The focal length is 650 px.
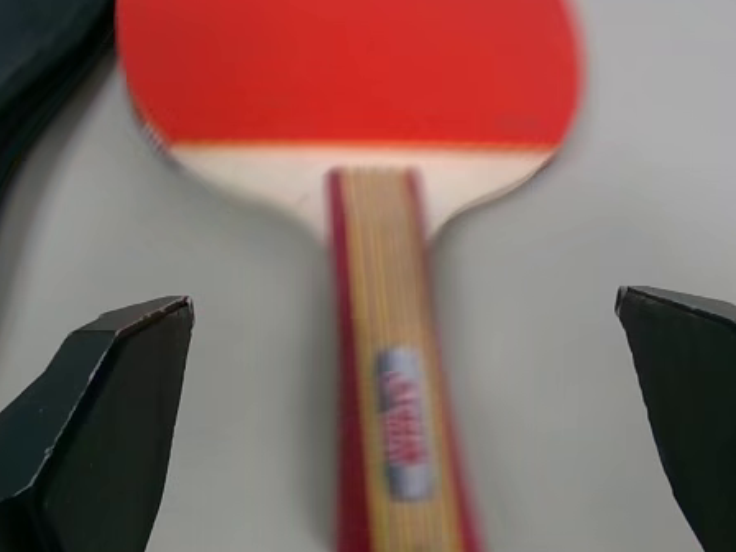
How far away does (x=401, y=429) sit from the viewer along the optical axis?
137 mm

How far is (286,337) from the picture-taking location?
0.532ft

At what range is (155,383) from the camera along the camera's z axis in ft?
0.276

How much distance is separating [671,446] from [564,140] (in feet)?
0.418

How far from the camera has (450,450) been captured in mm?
138

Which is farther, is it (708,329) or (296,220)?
(296,220)

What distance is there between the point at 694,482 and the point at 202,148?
0.432 feet

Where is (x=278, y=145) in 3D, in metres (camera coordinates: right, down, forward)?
(-0.024, -0.035, 0.171)

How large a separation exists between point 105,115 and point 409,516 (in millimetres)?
135

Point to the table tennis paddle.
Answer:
(352, 28)

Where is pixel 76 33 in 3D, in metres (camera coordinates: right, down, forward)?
(-0.084, -0.070, 0.178)

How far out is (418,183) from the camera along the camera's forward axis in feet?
0.554

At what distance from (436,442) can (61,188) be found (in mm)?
118

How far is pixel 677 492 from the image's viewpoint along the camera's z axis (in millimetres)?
90

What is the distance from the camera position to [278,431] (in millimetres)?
152

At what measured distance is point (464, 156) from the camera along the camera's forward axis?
17.9cm

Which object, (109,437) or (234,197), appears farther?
(234,197)

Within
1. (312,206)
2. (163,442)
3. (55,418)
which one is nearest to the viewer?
(55,418)
